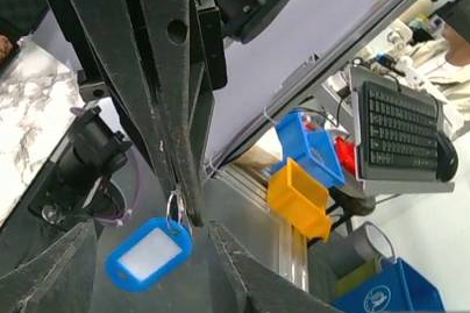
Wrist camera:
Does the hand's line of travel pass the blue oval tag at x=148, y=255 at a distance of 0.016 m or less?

No.

